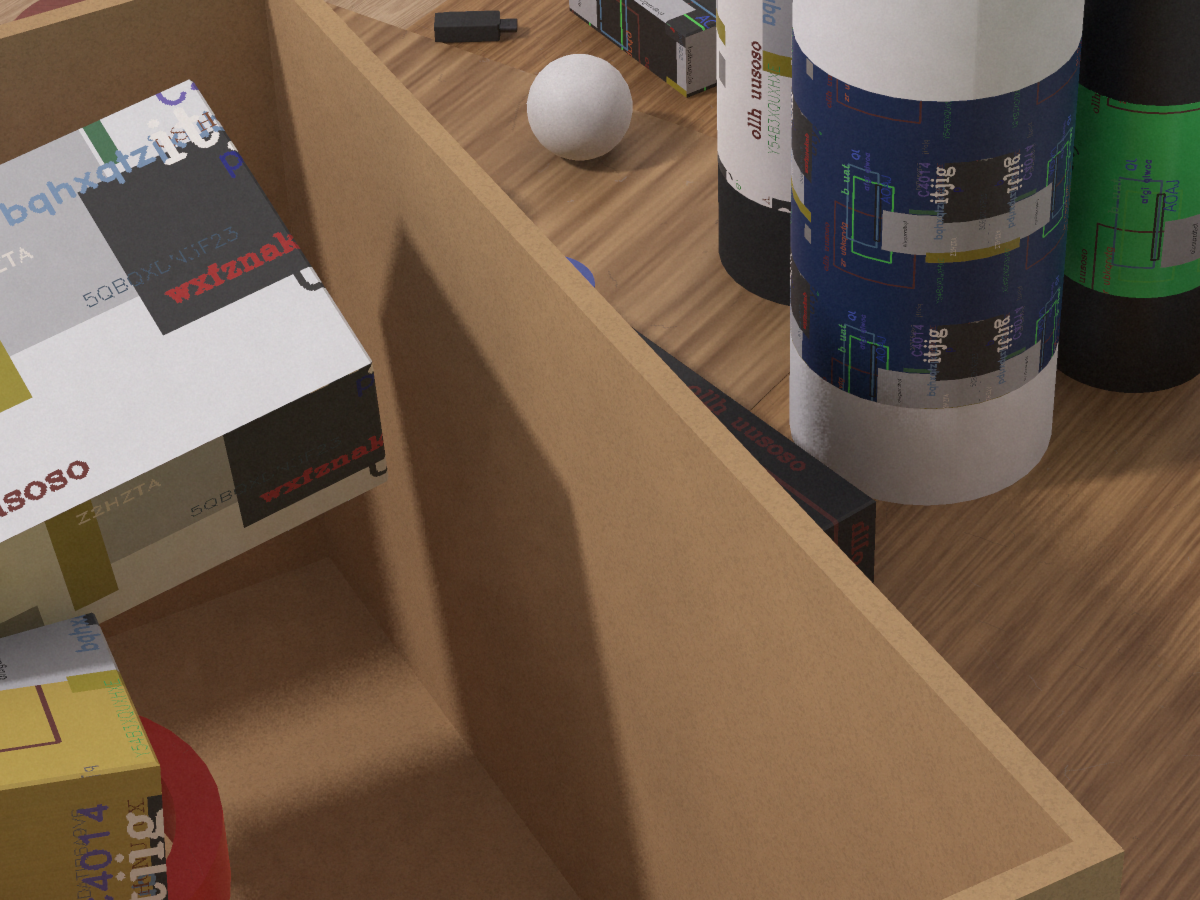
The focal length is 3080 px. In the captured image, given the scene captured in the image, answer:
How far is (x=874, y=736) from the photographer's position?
650 mm

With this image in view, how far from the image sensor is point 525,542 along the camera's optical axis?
81.0cm

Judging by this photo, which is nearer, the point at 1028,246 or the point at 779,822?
the point at 779,822

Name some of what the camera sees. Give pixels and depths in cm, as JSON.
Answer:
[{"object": "ball", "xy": [579, 107], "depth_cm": 113.9}]

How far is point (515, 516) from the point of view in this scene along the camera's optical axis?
81.1cm

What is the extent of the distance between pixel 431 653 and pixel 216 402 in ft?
0.68

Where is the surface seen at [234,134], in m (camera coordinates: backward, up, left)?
(-0.879, 0.090, 0.104)

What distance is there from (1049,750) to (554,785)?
6.19 inches

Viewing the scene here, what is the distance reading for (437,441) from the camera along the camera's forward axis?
0.85 meters

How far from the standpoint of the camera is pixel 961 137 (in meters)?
0.91

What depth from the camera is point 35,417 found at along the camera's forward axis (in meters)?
0.73

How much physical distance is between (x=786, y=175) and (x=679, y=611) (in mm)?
357

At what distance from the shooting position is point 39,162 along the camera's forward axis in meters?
0.77

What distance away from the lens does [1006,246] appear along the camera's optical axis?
0.94 meters

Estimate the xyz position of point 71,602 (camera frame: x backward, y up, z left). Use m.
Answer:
(-0.749, -0.037, 0.129)

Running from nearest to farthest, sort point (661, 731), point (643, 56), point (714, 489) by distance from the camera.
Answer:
point (714, 489) → point (661, 731) → point (643, 56)

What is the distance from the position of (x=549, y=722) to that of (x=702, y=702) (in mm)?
116

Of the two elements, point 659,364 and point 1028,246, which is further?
point 1028,246
